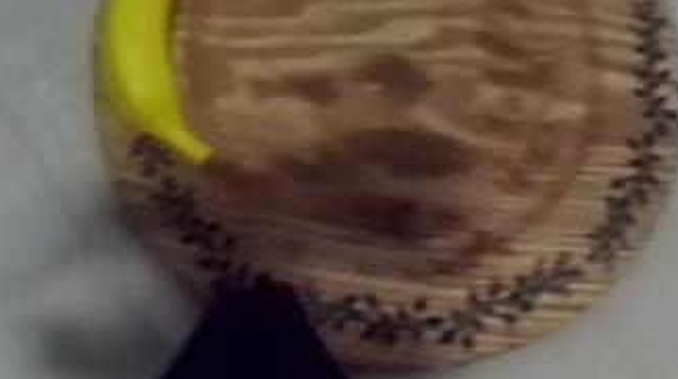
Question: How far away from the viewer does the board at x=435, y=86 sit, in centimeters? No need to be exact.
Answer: 40

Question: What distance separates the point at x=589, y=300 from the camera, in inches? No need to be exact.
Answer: 15

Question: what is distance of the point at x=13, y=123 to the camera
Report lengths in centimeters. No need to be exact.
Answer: 38

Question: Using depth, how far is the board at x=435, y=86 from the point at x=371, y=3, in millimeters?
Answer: 55

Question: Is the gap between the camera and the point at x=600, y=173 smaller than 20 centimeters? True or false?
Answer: false

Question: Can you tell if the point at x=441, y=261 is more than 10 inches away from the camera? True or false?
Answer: true

